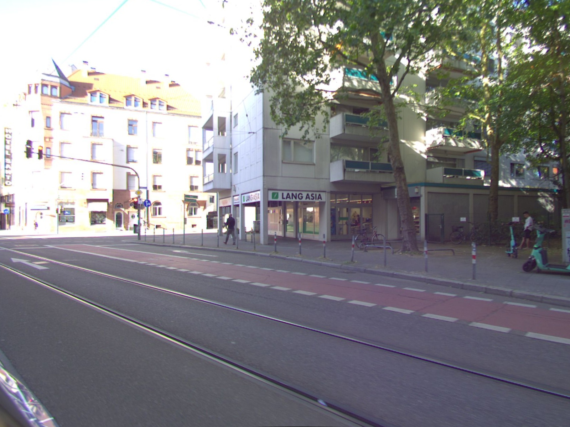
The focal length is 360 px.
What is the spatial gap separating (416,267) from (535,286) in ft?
11.3

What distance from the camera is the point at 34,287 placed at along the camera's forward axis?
26.7 ft

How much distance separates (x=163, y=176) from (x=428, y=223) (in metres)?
38.4

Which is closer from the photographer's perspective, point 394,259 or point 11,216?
point 394,259

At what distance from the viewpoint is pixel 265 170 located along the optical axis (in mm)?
20799

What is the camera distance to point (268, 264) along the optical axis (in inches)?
501

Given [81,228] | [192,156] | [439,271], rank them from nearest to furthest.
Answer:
1. [439,271]
2. [81,228]
3. [192,156]

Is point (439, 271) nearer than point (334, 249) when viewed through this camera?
Yes

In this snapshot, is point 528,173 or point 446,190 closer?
point 446,190

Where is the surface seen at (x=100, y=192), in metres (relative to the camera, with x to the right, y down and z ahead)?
(-22.94, -2.55, 45.46)

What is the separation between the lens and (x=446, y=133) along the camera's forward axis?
80.3 ft

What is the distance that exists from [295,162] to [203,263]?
10.5m

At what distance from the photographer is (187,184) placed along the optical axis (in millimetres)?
49561

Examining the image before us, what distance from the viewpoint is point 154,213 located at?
4931cm

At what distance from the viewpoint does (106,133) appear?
46551mm

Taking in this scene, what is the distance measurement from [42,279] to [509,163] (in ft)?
107

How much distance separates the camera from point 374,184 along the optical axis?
78.1ft

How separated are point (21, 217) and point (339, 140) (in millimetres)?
46776

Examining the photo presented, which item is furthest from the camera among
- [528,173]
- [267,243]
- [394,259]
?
[528,173]

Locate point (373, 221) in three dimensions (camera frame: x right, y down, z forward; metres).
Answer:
(7.59, 0.69, 29.92)

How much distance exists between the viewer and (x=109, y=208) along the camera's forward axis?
46.6 m

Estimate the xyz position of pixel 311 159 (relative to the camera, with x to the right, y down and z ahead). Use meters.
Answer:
(1.70, -3.29, 22.39)

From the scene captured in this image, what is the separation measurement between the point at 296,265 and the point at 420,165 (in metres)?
16.7
